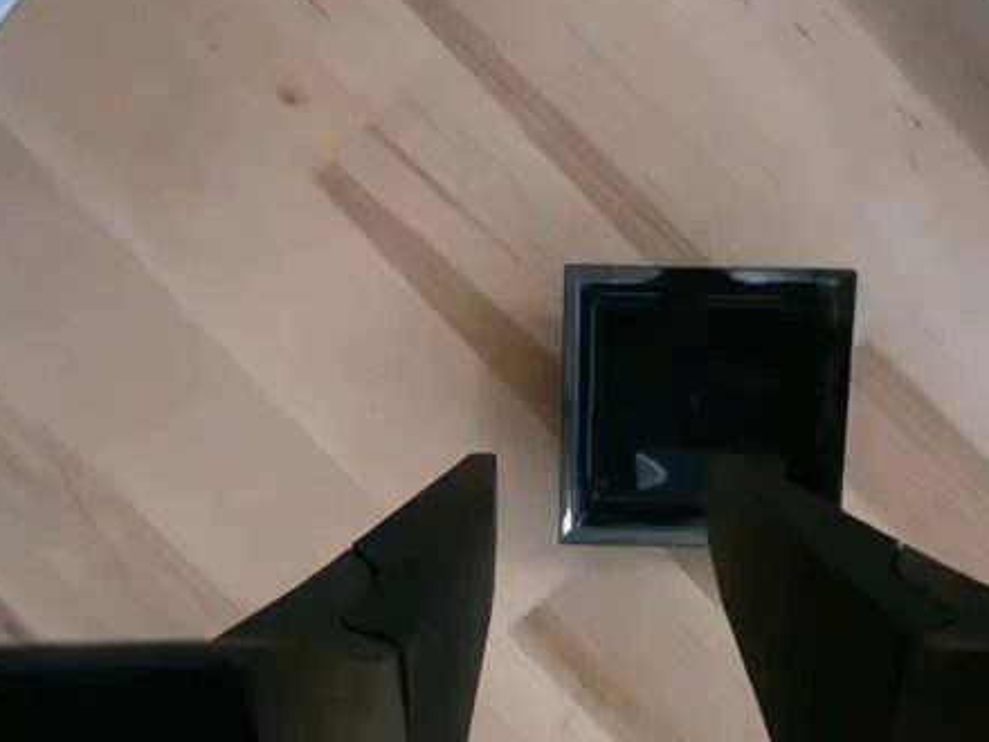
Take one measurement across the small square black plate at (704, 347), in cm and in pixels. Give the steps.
Actual size ≈ 6.2 cm
Opposite edges: (565, 403), (846, 409)
Apparent size = √((846 − 565)² + (409 − 403)²) = 281 px
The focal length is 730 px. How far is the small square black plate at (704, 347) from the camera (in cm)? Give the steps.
Depth = focal length × actual size ÷ apparent size = 730 × 6.2 ÷ 281 = 16.1 cm
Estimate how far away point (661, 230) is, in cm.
17.1
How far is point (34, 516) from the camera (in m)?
0.18
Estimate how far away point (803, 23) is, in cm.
16.4
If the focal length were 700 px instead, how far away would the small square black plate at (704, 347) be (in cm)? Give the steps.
Depth = focal length × actual size ÷ apparent size = 700 × 6.2 ÷ 281 = 15.4 cm
